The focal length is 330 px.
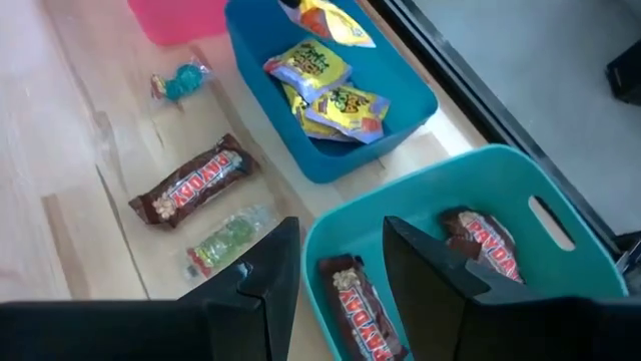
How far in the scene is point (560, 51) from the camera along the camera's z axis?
5.977 ft

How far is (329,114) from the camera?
30.8 centimetres

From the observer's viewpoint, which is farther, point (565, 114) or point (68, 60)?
point (565, 114)

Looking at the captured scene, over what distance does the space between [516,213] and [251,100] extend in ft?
0.87

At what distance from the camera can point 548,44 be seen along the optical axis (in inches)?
72.01

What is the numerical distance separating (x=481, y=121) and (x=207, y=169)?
290 mm

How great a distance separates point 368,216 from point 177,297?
0.15m

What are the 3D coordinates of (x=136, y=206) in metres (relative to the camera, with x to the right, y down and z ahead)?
(-0.141, 0.021, 0.253)

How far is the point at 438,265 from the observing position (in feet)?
0.24

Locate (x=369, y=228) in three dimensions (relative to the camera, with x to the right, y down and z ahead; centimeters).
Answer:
(4.2, 4.1, 27.3)

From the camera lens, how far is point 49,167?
0.27 m

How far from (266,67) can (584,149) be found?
1.79 m

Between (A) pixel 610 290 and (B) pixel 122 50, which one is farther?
(B) pixel 122 50

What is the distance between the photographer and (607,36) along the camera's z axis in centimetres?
194.2

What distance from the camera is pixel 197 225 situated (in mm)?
269

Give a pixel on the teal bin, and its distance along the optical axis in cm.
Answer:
(561, 210), 24.6 cm

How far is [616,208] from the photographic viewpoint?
143.5 centimetres
